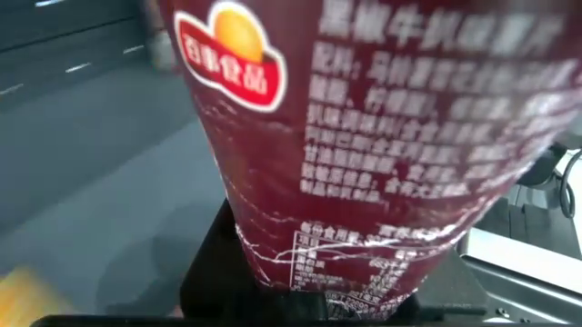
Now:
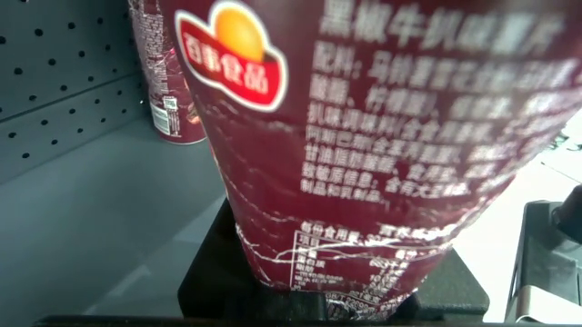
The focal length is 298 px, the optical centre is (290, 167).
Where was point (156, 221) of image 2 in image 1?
[138, 134]
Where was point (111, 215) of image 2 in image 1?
[99, 129]
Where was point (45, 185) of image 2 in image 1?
[43, 106]
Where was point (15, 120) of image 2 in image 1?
[15, 45]
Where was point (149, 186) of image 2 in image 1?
[134, 110]
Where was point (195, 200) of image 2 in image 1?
[174, 121]
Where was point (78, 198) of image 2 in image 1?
[72, 116]
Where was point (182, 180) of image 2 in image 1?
[163, 106]
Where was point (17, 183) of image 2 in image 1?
[19, 103]
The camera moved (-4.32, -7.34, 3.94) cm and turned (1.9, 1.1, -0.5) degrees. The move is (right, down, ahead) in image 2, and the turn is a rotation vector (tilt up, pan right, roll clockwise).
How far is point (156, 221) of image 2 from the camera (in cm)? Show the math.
Same point in image 1: (138, 134)
Lens distortion: small
Corrected for the turn = (138, 134) rotated by (-1.9, -1.1, 0.5) degrees = (131, 142)
Parallax in y = 142 - 221 = -79 px
Pixels from centre = 142 - 167 = -25 px
Depth = (focal length * move down - pixels from centre * move ahead) / parallax = (298 * (-7.34) - (-25) * 3.94) / (-79) = (-2187.32 - (-98.5)) / (-79) = -2088.82 / (-79) = 26.4 cm
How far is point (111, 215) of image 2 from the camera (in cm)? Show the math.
Same point in image 1: (99, 129)
Lens distortion: small
Corrected for the turn = (99, 129) rotated by (-1.9, -1.1, 0.5) degrees = (92, 137)
Parallax in y = 137 - 215 = -78 px
Pixels from centre = 137 - 167 = -30 px
Depth = (focal length * move down - pixels from centre * move ahead) / parallax = (298 * (-7.34) - (-30) * 3.94) / (-78) = (-2187.32 - (-118.2)) / (-78) = -2069.12 / (-78) = 26.5 cm
